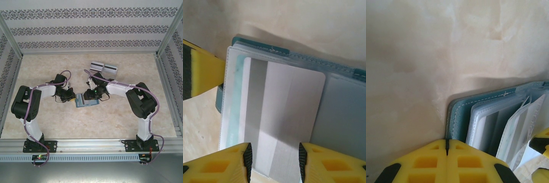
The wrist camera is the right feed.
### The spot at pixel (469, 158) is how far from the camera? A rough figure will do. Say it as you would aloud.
three inches

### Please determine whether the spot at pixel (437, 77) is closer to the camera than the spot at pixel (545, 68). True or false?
true

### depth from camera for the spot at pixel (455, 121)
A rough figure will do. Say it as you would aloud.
three inches

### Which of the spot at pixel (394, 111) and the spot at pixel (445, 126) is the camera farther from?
the spot at pixel (445, 126)

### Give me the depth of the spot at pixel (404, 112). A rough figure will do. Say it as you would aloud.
three inches

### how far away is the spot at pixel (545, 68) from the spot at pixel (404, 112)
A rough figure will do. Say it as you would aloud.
five inches

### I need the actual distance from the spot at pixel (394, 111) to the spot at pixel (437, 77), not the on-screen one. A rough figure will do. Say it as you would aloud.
one inch

